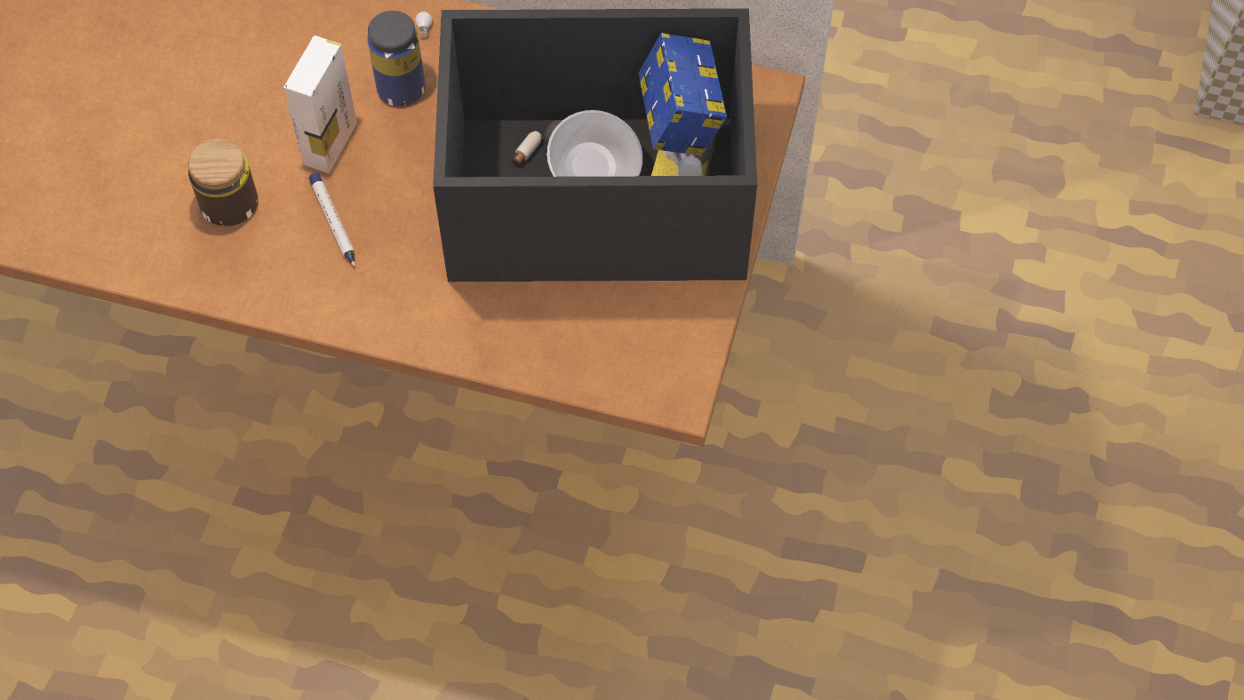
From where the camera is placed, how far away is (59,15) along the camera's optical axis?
267.4 cm

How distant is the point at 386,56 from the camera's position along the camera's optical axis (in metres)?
2.502

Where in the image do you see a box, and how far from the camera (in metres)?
(321, 104), 2.441 metres

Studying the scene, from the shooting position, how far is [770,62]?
2.812 metres

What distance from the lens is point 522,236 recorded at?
2.378 meters

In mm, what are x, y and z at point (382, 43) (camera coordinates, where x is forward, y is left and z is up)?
(2488, 306, 391)

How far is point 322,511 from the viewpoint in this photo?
3063 mm

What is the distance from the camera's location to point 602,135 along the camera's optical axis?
2.542m

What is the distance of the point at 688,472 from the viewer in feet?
10.154

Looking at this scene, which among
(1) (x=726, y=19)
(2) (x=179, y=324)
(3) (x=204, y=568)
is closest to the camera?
(1) (x=726, y=19)

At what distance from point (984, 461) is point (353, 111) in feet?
3.894

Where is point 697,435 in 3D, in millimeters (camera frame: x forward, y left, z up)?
(2371, -93, -104)

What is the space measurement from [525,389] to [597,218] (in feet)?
0.765

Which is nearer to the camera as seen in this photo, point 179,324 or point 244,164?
point 244,164

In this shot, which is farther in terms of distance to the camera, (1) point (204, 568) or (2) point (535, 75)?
(1) point (204, 568)

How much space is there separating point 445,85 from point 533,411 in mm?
904

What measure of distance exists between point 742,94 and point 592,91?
0.870 ft

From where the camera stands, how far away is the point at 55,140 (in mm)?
2575
